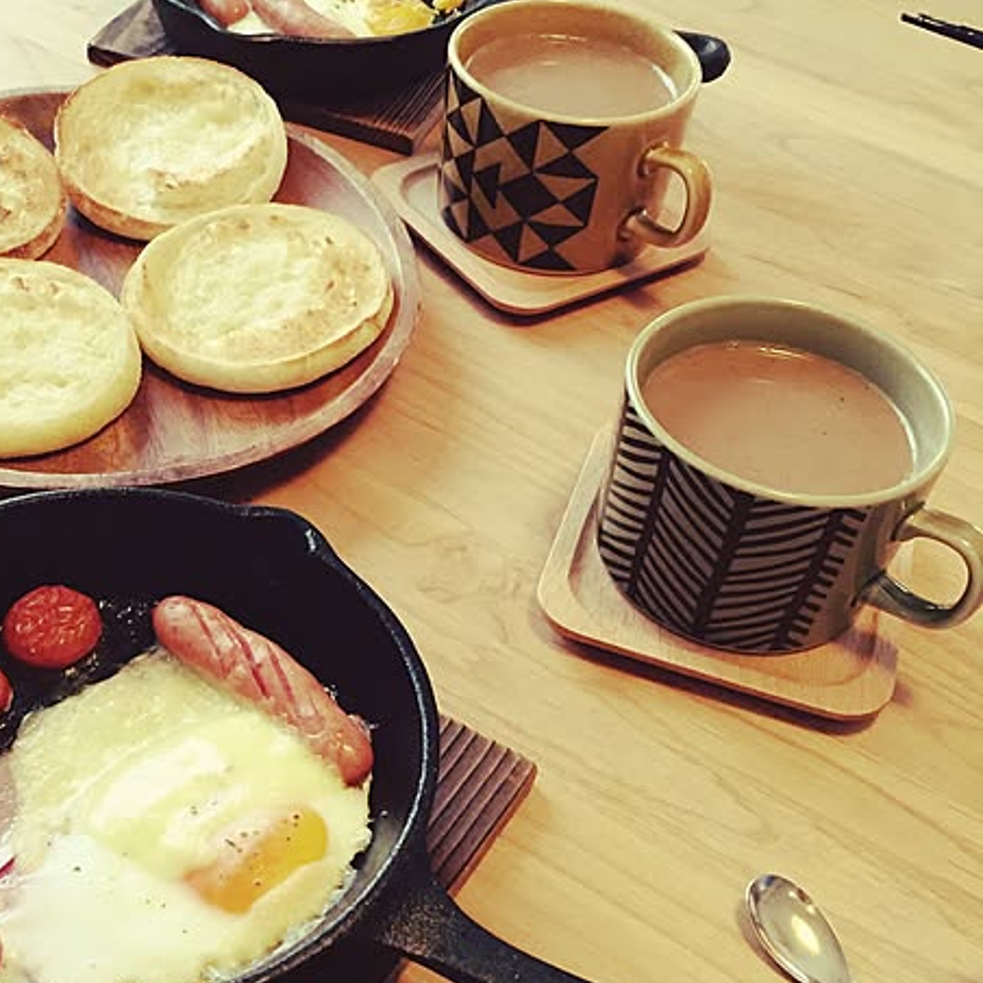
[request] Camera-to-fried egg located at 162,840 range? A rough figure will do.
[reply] Roughly 0.54 m.
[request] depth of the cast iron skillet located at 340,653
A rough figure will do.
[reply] Roughly 0.58 m.
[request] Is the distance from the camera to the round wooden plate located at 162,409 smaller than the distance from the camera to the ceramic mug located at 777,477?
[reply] No.
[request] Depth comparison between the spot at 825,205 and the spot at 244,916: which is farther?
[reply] The spot at 825,205.
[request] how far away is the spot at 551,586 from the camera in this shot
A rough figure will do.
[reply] Roughly 0.63 m.
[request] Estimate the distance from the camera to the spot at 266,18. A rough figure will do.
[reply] Roughly 0.83 m.
